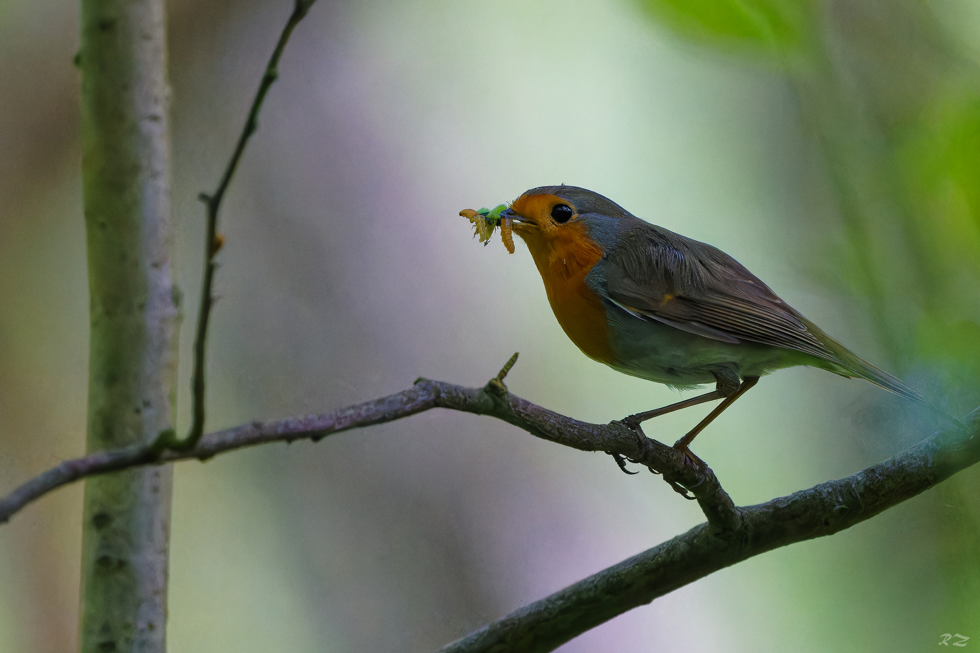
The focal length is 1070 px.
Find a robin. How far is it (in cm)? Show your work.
Location: (668, 305)
Edges: (500, 214), (923, 402)
Apparent span = √((923 - 500)² + (402 - 214)²) = 463 px
Real span ≈ 12.6 cm
Depth = focal length · real span / apparent span = 1070 · 12.6 / 463 = 29.1 cm
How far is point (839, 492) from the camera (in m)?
0.27
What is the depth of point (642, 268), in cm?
29.3
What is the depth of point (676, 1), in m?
0.21
